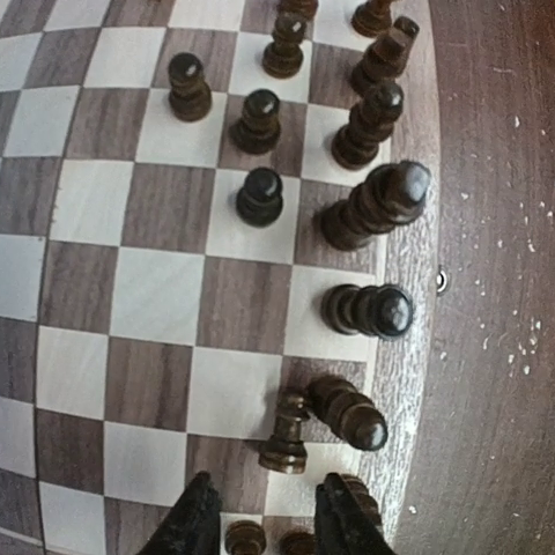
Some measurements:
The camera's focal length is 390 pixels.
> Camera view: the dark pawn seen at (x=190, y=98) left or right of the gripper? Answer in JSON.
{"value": "left"}
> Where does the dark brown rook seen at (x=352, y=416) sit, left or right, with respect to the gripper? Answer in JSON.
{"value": "right"}
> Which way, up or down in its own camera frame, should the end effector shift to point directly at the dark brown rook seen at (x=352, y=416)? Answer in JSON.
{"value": "up"}
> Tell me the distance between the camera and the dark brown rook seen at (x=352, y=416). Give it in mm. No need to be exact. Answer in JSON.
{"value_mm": 96}
